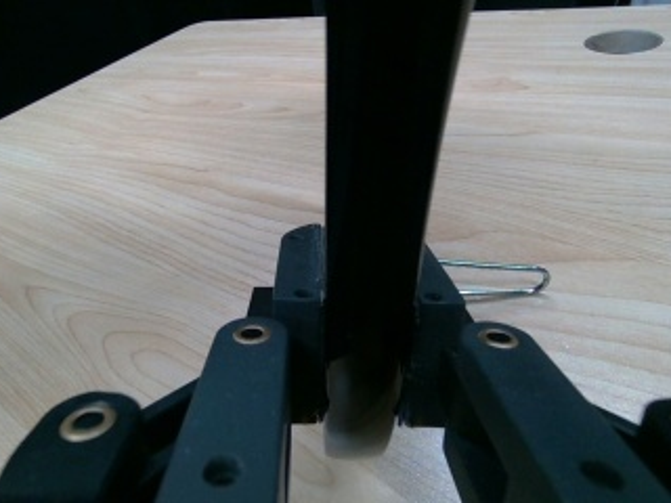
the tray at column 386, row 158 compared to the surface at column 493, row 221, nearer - the tray at column 386, row 158
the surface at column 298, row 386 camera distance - 0.081 metres
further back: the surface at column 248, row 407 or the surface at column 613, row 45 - the surface at column 613, row 45
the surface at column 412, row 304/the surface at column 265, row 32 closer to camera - the surface at column 412, row 304
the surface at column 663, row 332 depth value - 0.162 metres
